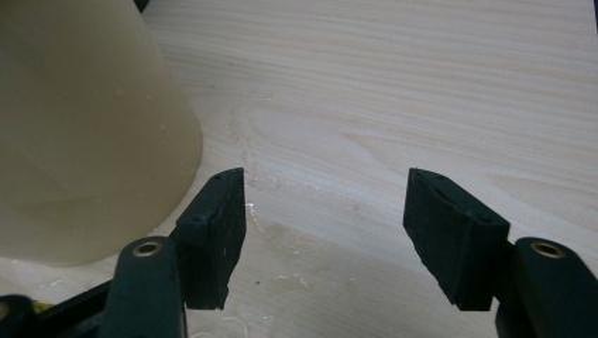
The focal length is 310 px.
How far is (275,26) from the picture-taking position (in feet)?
0.87

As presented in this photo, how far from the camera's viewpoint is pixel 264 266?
0.16 m

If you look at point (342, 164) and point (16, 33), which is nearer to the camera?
point (16, 33)

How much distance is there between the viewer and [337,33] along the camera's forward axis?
0.25 metres

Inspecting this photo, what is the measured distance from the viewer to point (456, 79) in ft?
0.69

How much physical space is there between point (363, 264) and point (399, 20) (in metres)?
0.20

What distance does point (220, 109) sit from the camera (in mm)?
219

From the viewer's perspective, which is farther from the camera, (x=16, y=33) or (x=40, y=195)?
(x=40, y=195)

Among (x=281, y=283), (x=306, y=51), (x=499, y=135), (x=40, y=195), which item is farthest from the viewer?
(x=306, y=51)

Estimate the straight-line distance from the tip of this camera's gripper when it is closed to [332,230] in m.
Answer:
0.06

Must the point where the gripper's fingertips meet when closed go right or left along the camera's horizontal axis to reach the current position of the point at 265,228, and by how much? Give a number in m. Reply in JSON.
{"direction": "left", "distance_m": 0.027}

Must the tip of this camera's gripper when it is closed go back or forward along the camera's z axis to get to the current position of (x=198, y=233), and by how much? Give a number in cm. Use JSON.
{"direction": "back", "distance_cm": 4.6}

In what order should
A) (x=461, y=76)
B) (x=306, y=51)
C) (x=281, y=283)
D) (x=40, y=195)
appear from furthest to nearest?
(x=306, y=51)
(x=461, y=76)
(x=281, y=283)
(x=40, y=195)

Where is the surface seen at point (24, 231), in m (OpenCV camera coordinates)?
(-0.119, 0.027, 0.132)

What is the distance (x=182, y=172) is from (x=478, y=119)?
0.604 feet

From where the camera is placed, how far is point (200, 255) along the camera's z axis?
0.223ft

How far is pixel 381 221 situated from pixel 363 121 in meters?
0.07

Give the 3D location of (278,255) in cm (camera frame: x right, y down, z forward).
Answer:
(-1.0, 4.5, 15.9)

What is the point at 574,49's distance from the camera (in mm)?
215

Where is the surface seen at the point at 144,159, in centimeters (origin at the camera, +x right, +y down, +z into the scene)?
(-7.6, -0.4, 15.1)

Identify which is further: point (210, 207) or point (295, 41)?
point (295, 41)

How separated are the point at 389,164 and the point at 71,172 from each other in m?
0.16

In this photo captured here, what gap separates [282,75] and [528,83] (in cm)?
16.8

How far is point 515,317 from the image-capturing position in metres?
0.06

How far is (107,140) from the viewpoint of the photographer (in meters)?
0.13

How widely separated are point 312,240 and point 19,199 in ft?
0.41

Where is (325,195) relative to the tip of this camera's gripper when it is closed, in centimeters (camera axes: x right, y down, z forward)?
(0.6, 0.8, 6.2)
